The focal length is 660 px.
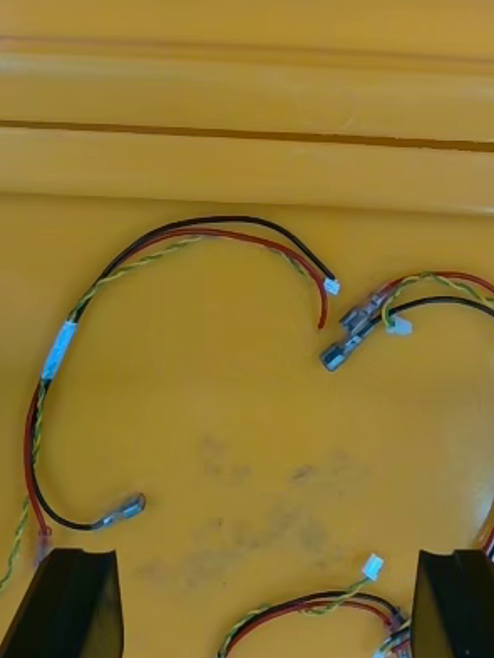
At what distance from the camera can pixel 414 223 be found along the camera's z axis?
220 mm

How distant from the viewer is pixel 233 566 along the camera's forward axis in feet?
0.89

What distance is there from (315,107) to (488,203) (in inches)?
1.83

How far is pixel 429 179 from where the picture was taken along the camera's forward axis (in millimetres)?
149

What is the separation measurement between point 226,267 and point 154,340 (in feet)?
0.12

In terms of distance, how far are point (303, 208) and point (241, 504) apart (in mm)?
117

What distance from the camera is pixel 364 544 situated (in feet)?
0.88

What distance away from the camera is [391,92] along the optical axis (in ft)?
0.47

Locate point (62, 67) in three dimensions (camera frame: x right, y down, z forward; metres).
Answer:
(-0.041, -0.058, 0.142)

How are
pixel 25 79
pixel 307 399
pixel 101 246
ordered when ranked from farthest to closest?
1. pixel 307 399
2. pixel 101 246
3. pixel 25 79

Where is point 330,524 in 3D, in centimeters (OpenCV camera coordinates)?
(3.3, 7.5, 26.5)

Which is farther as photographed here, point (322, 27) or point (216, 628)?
point (216, 628)

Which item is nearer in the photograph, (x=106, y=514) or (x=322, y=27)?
(x=322, y=27)

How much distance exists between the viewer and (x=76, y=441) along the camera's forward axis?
25.1 centimetres

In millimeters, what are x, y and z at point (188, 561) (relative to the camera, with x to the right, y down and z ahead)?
(-23, 90, 272)

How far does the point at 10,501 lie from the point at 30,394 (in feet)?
0.15

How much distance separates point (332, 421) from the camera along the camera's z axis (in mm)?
248

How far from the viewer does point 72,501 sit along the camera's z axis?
0.26 m

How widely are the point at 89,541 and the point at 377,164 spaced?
0.19 metres

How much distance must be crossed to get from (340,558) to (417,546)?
31 mm

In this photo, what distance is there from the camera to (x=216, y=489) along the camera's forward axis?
0.849 ft

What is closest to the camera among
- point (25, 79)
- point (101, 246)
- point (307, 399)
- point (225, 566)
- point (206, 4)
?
point (25, 79)

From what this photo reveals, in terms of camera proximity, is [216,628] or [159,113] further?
[216,628]
